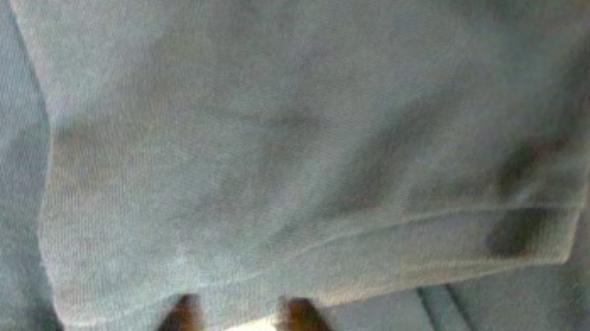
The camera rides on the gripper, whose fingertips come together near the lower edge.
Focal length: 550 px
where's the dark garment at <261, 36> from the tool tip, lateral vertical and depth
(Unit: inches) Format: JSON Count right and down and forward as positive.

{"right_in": 0, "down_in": -1, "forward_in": 4}

